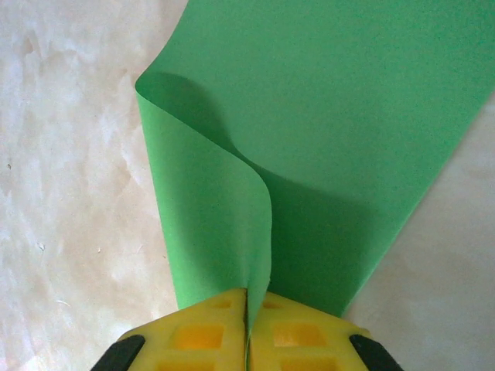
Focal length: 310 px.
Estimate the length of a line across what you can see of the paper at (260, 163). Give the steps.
Real span ≈ 9.4 cm
Edge pixels: (151, 163), (444, 163)
Span in the image = 444 - 151 = 293 px
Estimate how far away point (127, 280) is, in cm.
12.4
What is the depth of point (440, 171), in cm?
7.1
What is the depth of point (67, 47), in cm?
14.8
